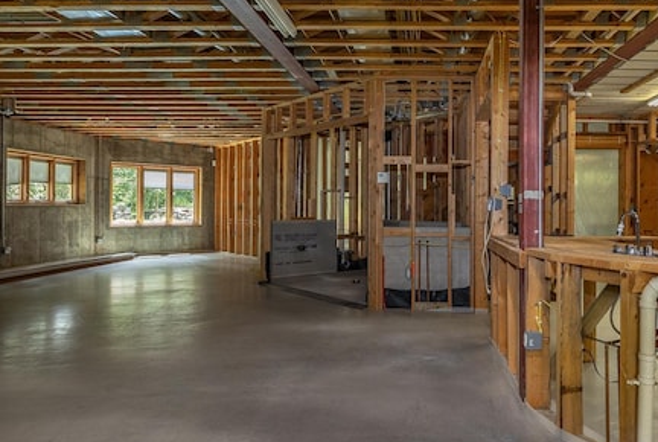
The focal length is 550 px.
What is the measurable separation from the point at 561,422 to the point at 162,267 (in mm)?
9712

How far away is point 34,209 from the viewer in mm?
11396

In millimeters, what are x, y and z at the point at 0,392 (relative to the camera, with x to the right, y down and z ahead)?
(-2127, 1119, 3762)

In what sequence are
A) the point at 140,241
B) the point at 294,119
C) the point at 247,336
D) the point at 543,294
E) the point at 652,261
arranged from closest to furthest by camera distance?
1. the point at 652,261
2. the point at 543,294
3. the point at 247,336
4. the point at 294,119
5. the point at 140,241

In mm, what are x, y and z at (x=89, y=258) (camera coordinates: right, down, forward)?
(-5220, 820, 12496)

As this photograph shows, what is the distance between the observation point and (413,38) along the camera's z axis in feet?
18.7

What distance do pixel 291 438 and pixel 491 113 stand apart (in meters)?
3.45

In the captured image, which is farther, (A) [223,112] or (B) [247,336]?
(A) [223,112]

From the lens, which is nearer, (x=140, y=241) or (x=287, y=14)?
(x=287, y=14)

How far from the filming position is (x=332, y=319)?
235 inches

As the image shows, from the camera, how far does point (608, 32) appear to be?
522 cm

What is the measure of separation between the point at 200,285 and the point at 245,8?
5083 mm

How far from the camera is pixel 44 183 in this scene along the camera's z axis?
12014 mm

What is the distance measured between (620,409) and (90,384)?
332 cm

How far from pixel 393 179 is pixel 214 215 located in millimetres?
7396

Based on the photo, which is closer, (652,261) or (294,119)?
(652,261)

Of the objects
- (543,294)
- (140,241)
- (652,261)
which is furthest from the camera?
(140,241)

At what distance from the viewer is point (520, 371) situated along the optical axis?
3.31 meters

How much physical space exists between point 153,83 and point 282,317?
3.95 m

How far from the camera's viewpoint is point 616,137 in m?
8.71

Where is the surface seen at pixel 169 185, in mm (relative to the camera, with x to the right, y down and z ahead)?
(-4060, -922, 14507)

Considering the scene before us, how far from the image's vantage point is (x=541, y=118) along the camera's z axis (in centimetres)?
322

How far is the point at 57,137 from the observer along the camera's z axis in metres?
12.1
